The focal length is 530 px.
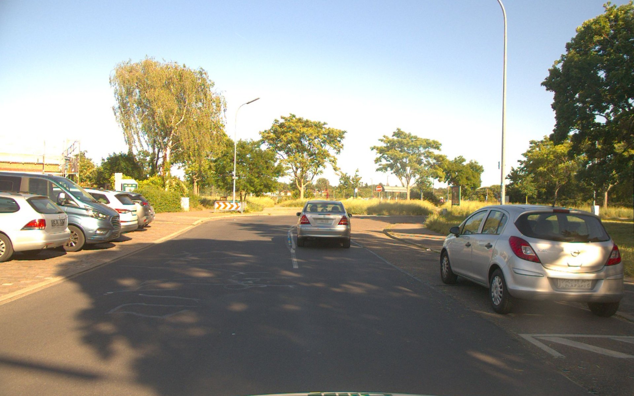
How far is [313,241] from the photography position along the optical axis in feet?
53.9

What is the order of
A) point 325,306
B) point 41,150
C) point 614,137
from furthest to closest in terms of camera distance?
1. point 41,150
2. point 614,137
3. point 325,306

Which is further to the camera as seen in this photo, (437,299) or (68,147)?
(68,147)

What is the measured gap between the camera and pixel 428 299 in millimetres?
8326

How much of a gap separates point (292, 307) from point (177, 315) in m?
1.53

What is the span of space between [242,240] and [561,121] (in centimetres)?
2532

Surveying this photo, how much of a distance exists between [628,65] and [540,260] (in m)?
27.3

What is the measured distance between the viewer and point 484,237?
8174 mm

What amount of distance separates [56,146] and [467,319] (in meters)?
32.8

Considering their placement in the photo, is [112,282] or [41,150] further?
[41,150]

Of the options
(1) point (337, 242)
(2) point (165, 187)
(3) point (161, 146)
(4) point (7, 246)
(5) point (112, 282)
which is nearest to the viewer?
(5) point (112, 282)

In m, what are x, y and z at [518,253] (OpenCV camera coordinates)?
(2.64, 0.75, 7.16)

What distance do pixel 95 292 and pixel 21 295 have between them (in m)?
1.11

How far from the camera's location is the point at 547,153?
2873 inches

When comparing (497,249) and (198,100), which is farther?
(198,100)

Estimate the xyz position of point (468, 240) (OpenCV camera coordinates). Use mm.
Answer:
(2453, 731, 8930)

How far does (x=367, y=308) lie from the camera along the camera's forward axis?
7.46m

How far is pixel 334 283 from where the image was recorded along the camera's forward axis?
9.66 metres

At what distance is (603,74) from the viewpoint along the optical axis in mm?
34296

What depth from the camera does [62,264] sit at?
39.0ft

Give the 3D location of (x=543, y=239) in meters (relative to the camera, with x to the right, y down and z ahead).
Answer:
(2.95, 0.57, 7.11)

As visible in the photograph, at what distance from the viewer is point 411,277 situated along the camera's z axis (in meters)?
10.6

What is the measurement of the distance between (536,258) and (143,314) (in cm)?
516
